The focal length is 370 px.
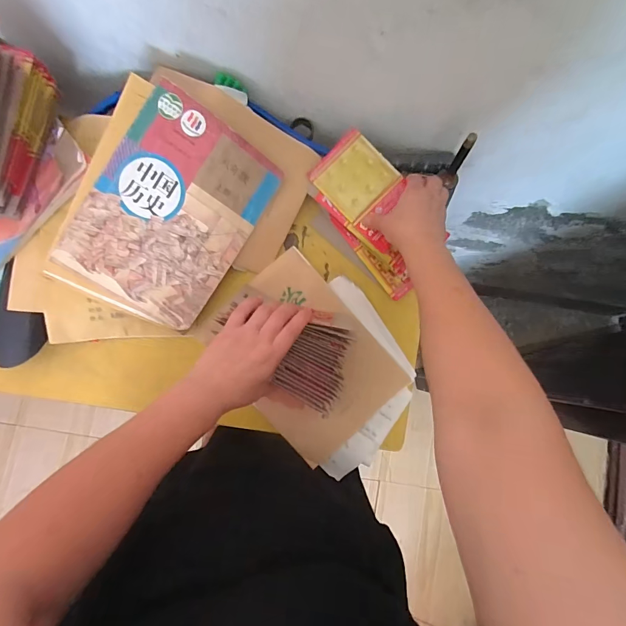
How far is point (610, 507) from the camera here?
1.342 metres

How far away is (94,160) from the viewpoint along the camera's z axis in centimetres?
44.8

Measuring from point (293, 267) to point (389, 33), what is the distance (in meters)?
0.290

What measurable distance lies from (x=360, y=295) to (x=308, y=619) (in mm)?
389

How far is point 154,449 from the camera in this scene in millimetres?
307

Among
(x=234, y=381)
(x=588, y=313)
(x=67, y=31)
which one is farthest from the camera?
(x=588, y=313)

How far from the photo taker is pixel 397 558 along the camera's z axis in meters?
0.413

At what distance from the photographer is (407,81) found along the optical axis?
442mm

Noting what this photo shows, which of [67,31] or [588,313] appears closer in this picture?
[67,31]

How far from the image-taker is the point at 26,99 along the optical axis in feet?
1.424

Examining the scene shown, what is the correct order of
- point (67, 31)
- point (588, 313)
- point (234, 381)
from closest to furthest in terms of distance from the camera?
point (234, 381) → point (67, 31) → point (588, 313)

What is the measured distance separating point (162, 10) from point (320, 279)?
1.187ft

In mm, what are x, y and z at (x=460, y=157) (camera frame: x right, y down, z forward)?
(200, -210, 503)

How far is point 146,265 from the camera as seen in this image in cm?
47.5

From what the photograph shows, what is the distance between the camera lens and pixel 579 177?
613mm

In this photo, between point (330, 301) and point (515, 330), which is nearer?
point (330, 301)

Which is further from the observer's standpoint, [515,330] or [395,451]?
[515,330]

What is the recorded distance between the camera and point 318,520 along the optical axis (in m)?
0.468

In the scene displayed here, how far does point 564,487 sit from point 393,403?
0.325 meters

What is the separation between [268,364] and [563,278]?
1.129 meters

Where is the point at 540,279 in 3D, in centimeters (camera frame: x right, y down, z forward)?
(72.8, -10.6, 119.2)

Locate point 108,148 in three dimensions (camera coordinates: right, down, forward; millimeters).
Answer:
(-246, -198, 448)

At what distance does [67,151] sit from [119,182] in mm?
79
